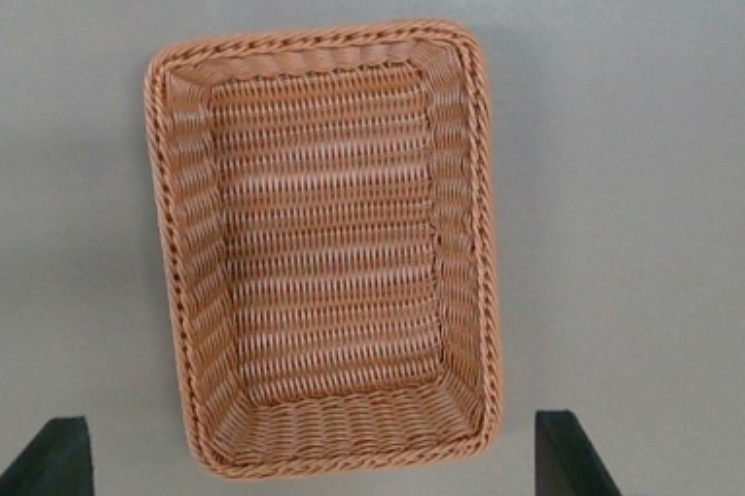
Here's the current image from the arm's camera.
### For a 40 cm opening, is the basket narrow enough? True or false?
true

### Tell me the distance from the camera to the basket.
61.2 cm

